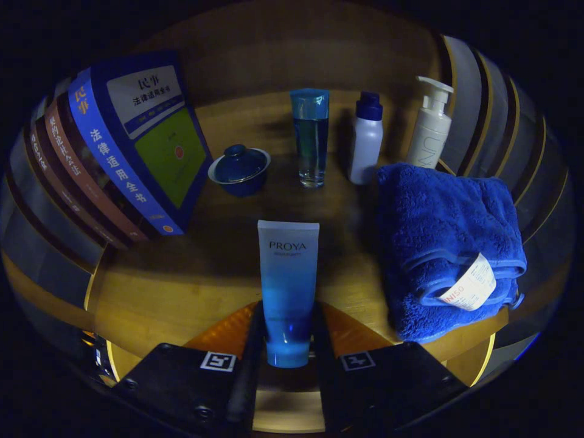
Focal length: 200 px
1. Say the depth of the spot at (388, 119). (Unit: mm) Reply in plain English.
Measured from the camera, the spot at (388, 119) is 253 millimeters away.
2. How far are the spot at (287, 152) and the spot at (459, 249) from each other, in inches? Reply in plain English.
The vector from the spot at (287, 152) to the spot at (459, 249) has a length of 11.7 inches.
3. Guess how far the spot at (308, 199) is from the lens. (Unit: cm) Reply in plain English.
The depth of the spot at (308, 199) is 24.5 centimeters.
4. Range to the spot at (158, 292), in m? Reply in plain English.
Seen from the camera, the spot at (158, 292) lies at a depth of 0.174 meters.
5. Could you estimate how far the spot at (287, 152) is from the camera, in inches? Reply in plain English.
The spot at (287, 152) appears at a camera distance of 12.7 inches.
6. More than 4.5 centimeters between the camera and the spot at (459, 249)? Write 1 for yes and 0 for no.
1
